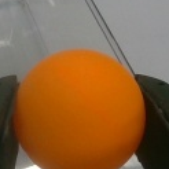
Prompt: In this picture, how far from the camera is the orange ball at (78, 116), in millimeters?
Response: 71 mm

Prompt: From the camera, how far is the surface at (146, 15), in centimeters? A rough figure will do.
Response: 29 cm

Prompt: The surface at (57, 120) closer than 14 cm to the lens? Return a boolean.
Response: true

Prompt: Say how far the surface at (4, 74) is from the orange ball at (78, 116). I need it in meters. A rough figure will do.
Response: 0.16 m

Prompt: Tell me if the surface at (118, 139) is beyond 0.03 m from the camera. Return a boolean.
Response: true

